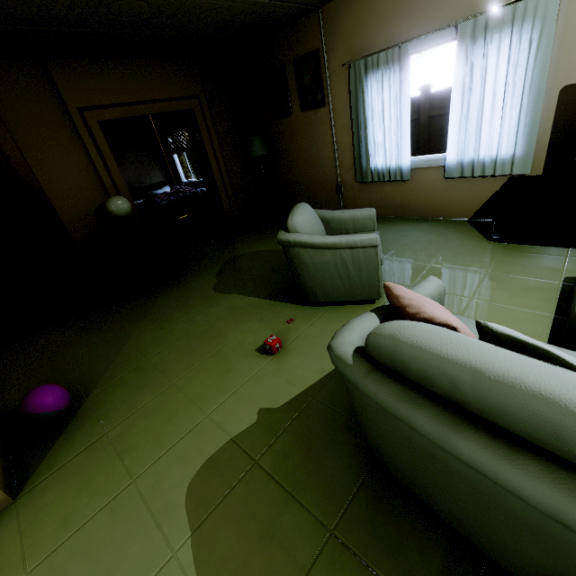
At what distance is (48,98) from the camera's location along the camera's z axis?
3494 mm

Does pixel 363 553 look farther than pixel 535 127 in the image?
No

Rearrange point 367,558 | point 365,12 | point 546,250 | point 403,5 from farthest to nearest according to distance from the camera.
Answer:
1. point 365,12
2. point 403,5
3. point 546,250
4. point 367,558

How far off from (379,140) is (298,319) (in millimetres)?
3024

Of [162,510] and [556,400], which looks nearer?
[556,400]

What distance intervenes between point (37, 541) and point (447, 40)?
5276 millimetres

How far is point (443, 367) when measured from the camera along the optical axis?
81 cm

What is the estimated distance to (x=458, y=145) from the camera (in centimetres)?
348

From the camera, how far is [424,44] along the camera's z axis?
3.28m

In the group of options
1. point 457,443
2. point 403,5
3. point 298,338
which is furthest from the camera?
point 403,5

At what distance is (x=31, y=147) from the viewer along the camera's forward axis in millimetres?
3473

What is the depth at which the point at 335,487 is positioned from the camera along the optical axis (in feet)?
4.51

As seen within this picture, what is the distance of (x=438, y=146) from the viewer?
25.7 feet

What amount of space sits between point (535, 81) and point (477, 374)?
11.8 ft

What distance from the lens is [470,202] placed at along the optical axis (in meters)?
3.73

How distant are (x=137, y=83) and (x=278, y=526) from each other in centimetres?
529

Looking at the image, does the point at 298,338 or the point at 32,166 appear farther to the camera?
the point at 32,166

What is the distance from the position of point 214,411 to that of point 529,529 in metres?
1.62

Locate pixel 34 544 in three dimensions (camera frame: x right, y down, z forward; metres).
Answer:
(-1.26, 1.27, 1.43)

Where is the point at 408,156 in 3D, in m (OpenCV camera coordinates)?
(1.63, -1.79, 3.91)

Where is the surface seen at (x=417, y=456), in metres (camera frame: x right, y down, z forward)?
(0.45, 0.58, 1.00)

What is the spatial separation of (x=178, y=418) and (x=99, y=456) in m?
0.49

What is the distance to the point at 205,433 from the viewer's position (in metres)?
1.78
